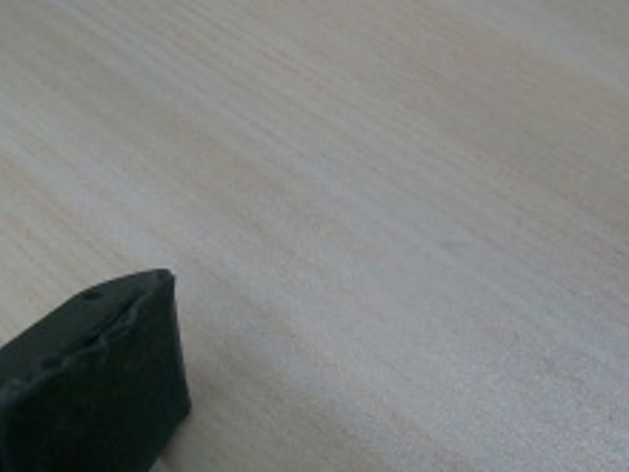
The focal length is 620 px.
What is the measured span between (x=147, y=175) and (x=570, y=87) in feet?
0.278

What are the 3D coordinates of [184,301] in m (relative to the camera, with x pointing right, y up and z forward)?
(-0.021, -0.011, 0.111)

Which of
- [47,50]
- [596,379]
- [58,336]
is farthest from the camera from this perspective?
[47,50]

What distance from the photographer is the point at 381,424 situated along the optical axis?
0.096 meters

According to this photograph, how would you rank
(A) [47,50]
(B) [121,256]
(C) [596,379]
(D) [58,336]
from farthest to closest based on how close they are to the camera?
(A) [47,50] > (B) [121,256] > (C) [596,379] > (D) [58,336]

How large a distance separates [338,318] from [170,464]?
3.4 centimetres

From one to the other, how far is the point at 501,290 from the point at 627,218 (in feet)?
0.091

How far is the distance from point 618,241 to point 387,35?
65 mm

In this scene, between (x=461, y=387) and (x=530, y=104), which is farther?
(x=530, y=104)

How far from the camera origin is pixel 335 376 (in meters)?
0.101

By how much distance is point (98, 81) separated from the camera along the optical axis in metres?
0.138

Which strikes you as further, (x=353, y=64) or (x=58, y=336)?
(x=353, y=64)

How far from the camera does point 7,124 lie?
135 mm

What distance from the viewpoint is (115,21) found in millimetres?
145

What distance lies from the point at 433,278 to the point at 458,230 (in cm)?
1.1

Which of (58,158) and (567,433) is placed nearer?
(567,433)

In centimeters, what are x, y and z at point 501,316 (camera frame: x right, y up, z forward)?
(3.1, -1.3, 10.1)

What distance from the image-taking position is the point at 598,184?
0.358 ft

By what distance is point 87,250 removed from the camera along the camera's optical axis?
0.119 metres

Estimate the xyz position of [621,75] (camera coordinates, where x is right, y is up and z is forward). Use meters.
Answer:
(0.063, 0.033, 0.119)

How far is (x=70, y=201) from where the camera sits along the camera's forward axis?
124mm

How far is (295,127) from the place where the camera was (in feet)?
0.410

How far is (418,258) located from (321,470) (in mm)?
38
